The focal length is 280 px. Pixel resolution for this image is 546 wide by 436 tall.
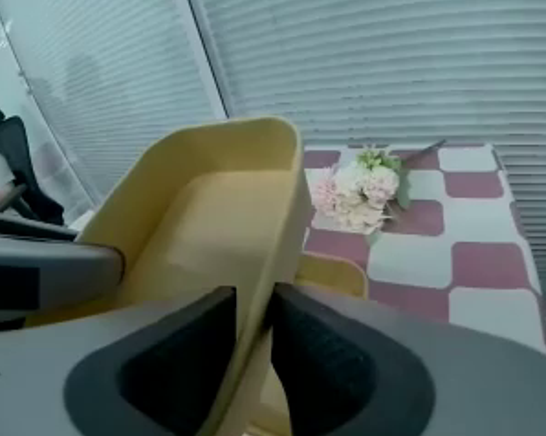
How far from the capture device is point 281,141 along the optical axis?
0.493 ft

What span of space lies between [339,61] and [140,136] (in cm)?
68.2

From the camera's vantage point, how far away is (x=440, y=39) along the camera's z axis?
346mm

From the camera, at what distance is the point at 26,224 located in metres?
0.129

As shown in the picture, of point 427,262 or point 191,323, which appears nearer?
point 191,323

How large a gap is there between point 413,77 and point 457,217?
10.02 inches

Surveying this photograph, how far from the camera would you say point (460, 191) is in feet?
1.154

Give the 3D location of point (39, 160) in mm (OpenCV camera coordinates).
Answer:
(-1640, -320, 1555)

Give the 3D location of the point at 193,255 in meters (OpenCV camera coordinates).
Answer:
(-0.045, 0.022, 0.157)

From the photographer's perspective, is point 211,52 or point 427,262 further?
point 211,52

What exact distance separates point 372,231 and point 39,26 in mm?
1236

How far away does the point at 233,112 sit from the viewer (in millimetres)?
613

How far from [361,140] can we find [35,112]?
145.9 centimetres

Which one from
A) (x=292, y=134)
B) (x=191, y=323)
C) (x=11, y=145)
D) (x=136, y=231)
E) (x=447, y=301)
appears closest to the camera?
(x=191, y=323)

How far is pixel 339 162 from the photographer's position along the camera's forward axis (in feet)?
1.589

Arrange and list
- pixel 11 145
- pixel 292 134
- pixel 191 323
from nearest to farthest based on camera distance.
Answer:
pixel 191 323 → pixel 292 134 → pixel 11 145

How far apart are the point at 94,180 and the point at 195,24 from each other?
42.41 inches

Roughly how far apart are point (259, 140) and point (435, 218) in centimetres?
28.6

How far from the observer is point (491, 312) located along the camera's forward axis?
232 millimetres

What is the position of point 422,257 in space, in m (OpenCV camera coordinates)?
(0.169, 0.050, 0.303)

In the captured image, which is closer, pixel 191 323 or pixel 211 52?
pixel 191 323

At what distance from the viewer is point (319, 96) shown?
0.506 m

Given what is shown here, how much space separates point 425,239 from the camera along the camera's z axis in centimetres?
31.8
